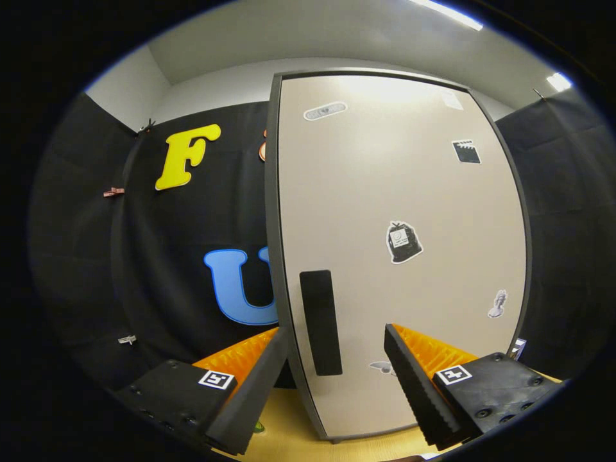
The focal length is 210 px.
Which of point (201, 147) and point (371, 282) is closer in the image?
point (371, 282)

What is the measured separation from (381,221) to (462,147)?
0.624ft

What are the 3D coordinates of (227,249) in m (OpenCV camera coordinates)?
(-0.263, 0.067, 0.647)

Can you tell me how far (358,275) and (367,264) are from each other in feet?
0.06

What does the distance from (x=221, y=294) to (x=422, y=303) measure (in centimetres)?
60.1

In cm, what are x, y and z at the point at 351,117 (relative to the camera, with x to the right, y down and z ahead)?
(5.3, -17.5, 23.8)

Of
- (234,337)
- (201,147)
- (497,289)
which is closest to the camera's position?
(497,289)

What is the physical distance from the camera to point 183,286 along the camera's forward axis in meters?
0.61

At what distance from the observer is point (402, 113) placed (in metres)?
0.23

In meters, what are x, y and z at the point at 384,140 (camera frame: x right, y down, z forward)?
(0.091, -0.132, 0.230)

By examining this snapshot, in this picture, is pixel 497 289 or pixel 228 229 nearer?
pixel 497 289

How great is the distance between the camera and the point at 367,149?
229 mm

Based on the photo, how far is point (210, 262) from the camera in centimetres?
63.5

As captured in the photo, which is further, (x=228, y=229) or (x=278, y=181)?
(x=228, y=229)

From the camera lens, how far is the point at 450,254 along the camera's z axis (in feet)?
0.68

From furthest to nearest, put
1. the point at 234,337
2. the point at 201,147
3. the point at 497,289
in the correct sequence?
the point at 201,147 → the point at 234,337 → the point at 497,289

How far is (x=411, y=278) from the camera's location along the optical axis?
208 millimetres

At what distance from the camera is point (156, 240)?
62.8 centimetres

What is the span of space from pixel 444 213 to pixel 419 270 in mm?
84

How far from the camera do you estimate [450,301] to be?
20.0cm

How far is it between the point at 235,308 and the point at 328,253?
1.749ft

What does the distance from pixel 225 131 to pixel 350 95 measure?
0.64m

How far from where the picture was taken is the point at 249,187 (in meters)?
0.69
